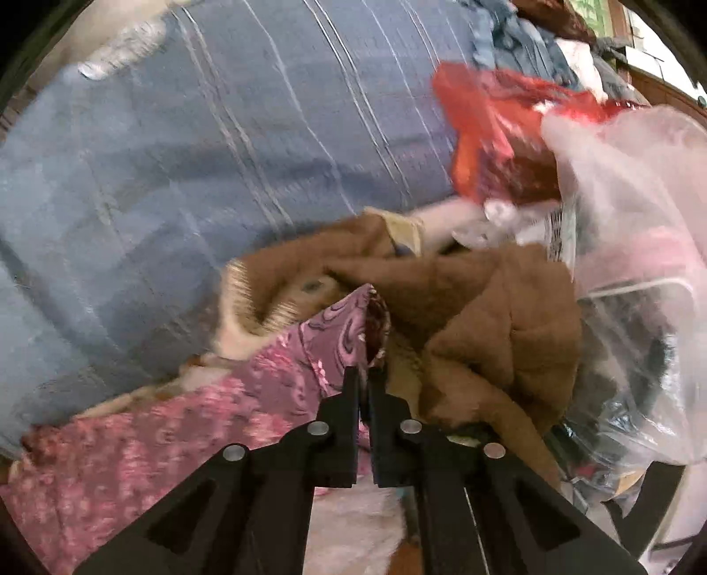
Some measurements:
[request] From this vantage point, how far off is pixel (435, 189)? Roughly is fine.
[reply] Around 302 millimetres.
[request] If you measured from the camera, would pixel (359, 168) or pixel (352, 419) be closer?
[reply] Pixel (352, 419).
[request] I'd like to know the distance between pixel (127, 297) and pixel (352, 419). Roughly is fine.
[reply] Around 278 millimetres.
